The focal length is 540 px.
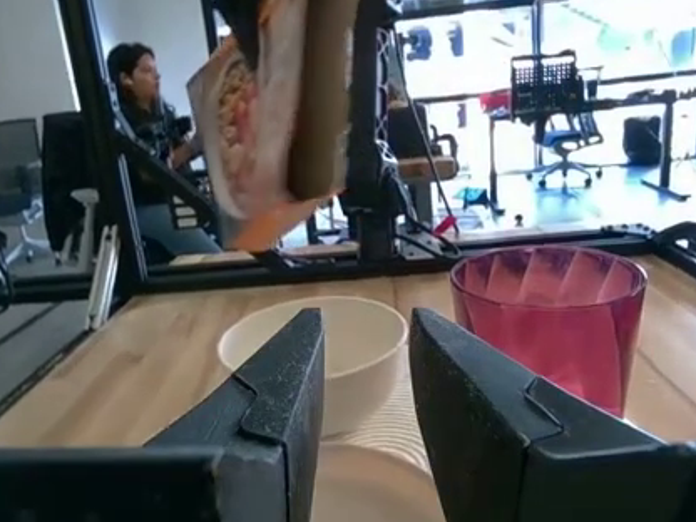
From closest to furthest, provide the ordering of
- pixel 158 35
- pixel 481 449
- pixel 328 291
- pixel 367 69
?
pixel 481 449 → pixel 367 69 → pixel 328 291 → pixel 158 35

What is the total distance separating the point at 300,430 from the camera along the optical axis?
0.073 meters

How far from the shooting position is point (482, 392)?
0.073 meters

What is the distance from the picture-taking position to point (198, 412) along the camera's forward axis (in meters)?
0.066

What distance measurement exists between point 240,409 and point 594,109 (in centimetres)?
437.7

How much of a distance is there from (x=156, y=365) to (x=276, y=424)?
59.7cm

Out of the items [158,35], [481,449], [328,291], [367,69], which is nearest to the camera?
[481,449]

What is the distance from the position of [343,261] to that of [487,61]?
3607mm

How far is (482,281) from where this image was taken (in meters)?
0.300

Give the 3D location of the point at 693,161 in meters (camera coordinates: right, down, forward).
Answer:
(2.520, -0.730, 4.106)

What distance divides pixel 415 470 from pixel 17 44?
13.820 feet

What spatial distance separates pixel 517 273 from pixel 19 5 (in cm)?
427.4

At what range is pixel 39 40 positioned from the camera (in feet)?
11.666

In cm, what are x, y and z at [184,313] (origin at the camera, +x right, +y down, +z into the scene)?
(-22.7, 7.3, 75.4)

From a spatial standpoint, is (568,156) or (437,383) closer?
(437,383)

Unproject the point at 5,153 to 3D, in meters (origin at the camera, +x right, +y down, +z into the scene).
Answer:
(-1.707, -0.538, 2.632)

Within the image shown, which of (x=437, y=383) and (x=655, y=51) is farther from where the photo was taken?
(x=655, y=51)

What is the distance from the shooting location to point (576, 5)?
12.914 ft

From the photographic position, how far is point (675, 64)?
13.311ft

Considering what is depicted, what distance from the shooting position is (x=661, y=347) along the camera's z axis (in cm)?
50.0

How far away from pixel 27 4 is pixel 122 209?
11.947 feet

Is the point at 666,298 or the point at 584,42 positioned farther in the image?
the point at 584,42

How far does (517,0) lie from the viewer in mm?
3906
